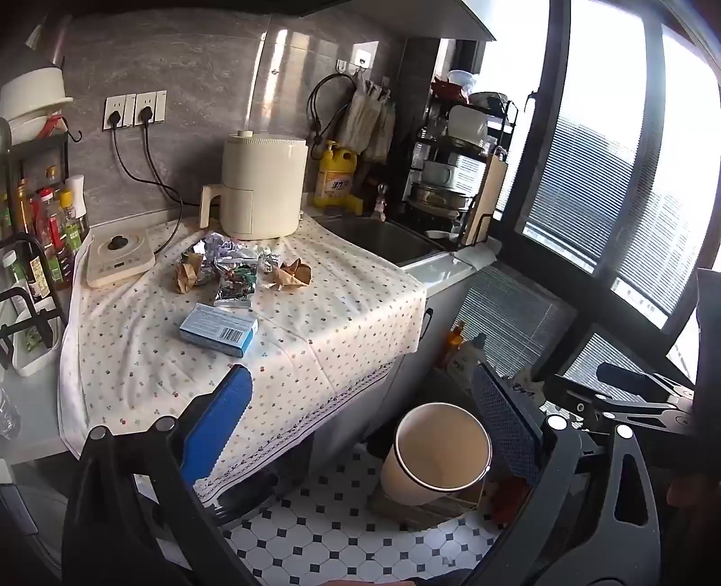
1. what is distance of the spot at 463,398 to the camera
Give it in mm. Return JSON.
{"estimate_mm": 1102}
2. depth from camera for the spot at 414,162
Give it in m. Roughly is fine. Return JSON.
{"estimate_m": 0.99}
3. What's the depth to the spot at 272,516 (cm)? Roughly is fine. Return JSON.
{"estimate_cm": 78}
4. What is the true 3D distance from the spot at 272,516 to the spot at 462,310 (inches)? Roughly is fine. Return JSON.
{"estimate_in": 47}
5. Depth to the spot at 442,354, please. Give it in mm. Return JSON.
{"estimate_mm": 1159}
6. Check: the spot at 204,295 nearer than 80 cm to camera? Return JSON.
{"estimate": true}
